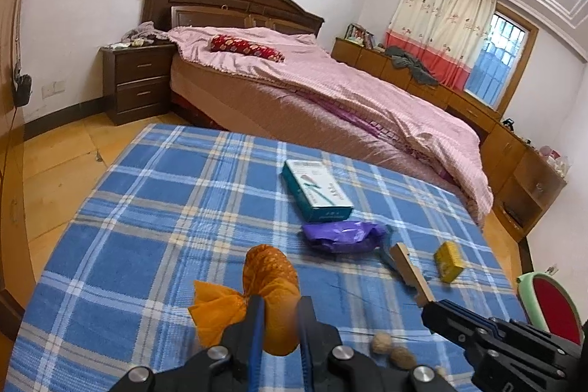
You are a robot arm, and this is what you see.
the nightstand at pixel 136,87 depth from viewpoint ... 124.7 centimetres
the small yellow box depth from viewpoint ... 24.7 centimetres
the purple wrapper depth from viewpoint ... 22.5 centimetres
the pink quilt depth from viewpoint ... 82.3 centimetres
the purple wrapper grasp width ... 3.0 centimetres
